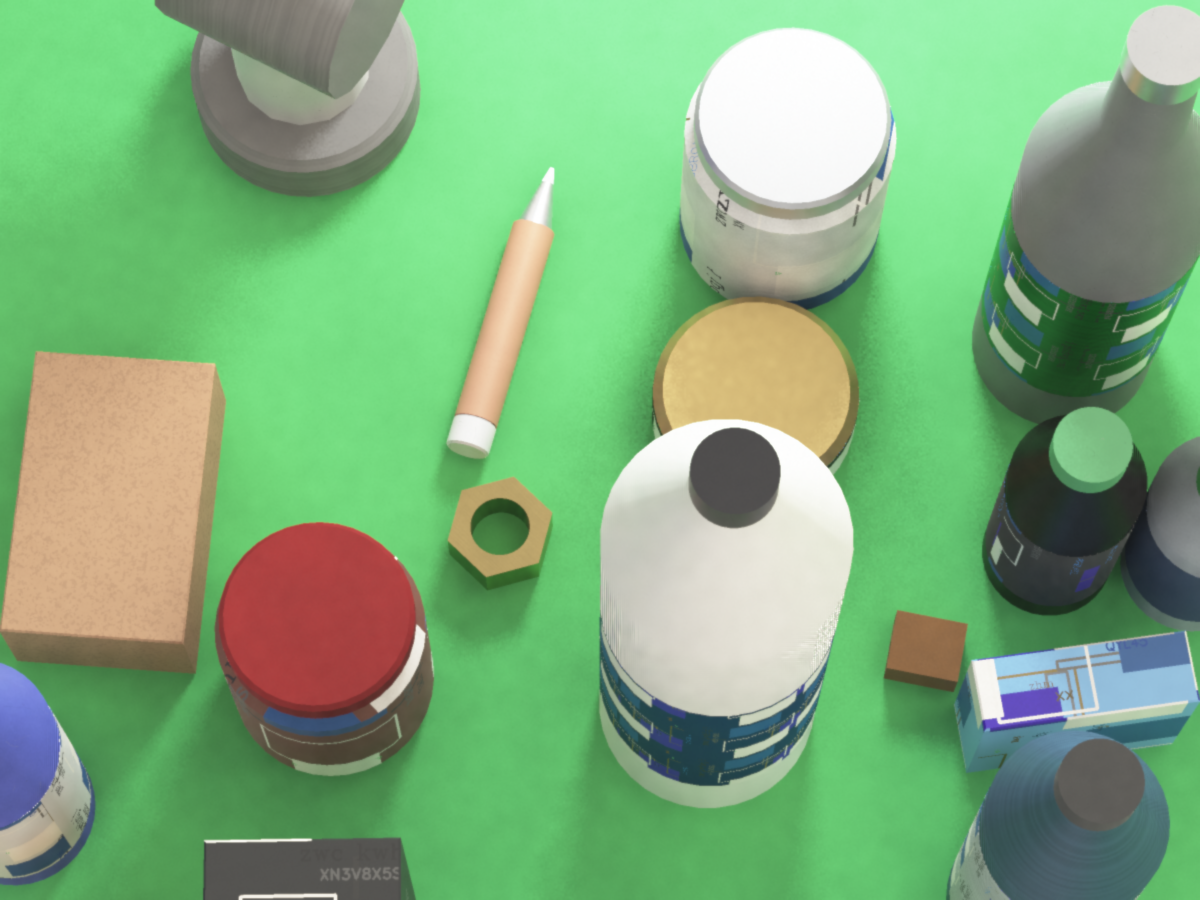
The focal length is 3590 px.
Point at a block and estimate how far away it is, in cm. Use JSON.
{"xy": [925, 651], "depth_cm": 145.6}
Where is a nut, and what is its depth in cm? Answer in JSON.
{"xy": [500, 502], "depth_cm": 147.8}
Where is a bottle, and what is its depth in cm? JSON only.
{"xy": [1098, 232], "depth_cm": 131.6}
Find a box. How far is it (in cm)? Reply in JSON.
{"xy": [1077, 695], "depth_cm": 139.3}
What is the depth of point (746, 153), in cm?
141.6
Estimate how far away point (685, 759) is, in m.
1.377
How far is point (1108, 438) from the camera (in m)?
1.351
